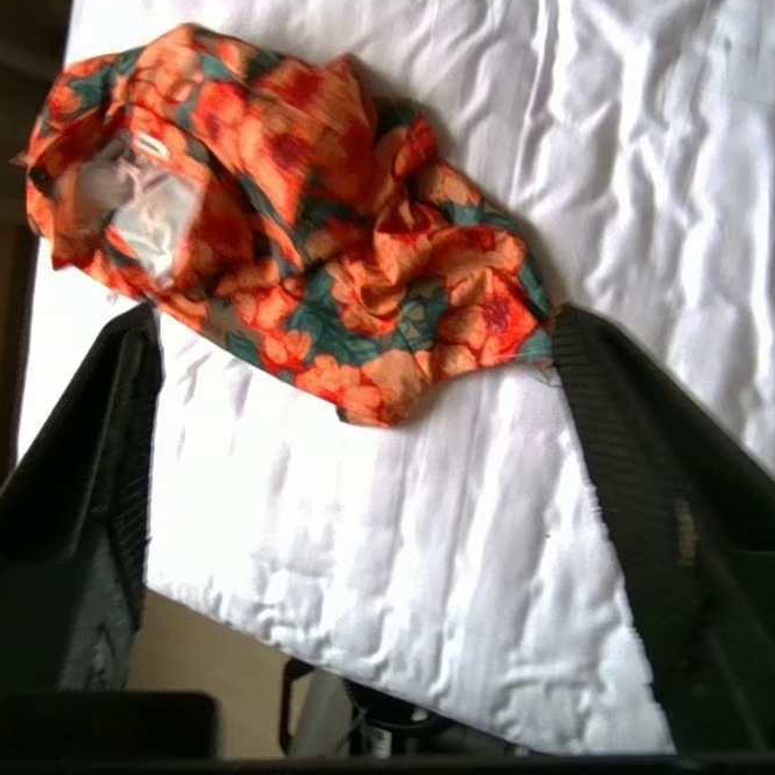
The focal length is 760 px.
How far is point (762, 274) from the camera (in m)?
0.567
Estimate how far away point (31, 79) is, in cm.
177.7
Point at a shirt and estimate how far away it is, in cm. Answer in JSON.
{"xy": [298, 225], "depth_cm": 69.7}
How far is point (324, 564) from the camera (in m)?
0.745
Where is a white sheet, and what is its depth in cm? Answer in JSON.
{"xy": [719, 164], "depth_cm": 58.1}
